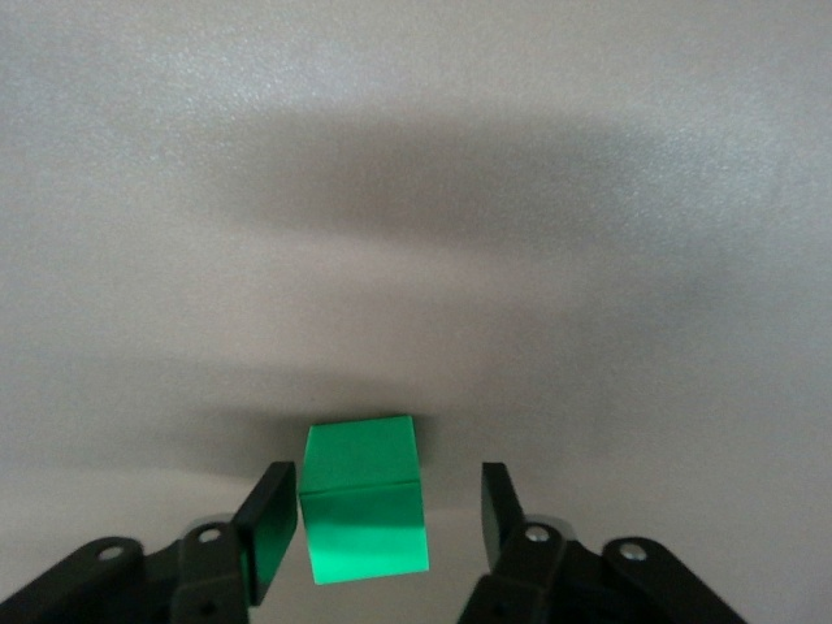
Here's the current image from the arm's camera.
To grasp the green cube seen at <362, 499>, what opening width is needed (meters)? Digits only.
0.032
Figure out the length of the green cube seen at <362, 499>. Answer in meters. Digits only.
0.046
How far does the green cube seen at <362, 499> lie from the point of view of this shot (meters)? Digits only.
0.135
